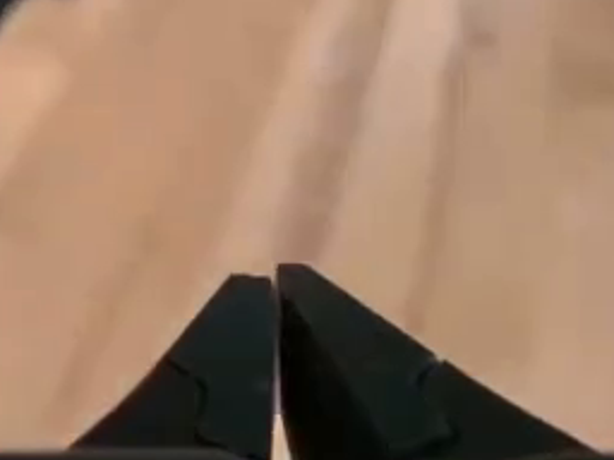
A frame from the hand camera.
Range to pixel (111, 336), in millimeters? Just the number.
291

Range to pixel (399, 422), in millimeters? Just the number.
67

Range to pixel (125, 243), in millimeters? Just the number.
313

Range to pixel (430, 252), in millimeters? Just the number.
357

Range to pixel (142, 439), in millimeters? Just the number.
61

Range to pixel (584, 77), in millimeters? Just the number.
453

